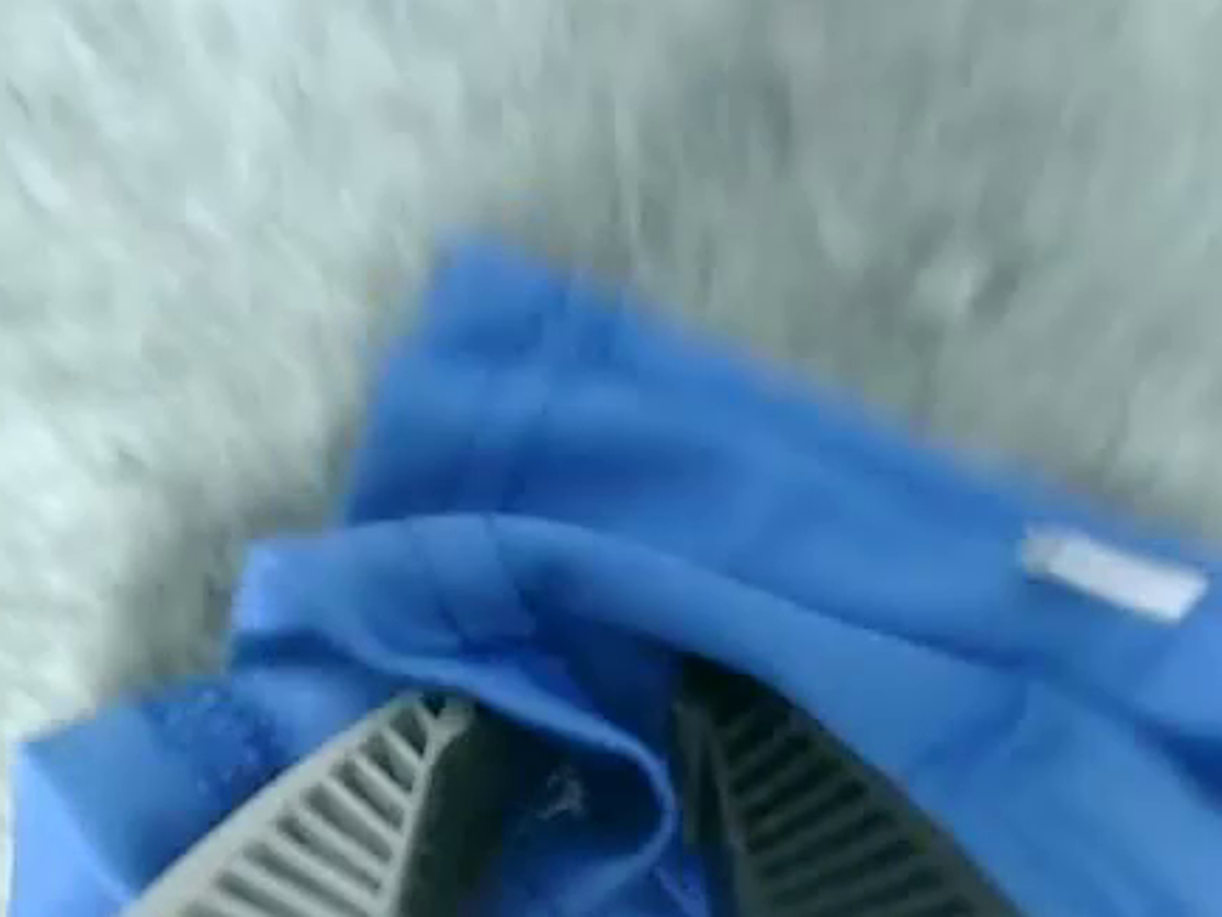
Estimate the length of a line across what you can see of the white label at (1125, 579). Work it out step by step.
Real size ≈ 2.1 cm
Edges: (1021, 546), (1196, 602)
Size in pixels = sqrt((1196 - 1021)^2 + (602 - 546)^2) = 184 px
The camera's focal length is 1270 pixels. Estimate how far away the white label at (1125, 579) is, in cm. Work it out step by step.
Distance from the camera = focal length * real size / size in pixels = 1270 * 2.1 / 184 = 14.5 cm
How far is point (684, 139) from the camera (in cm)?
14.2
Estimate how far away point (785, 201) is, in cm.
14.4
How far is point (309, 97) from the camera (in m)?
0.14
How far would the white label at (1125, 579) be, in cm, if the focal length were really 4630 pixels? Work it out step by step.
Distance from the camera = focal length * real size / size in pixels = 4630 * 2.1 / 184 = 52.8 cm
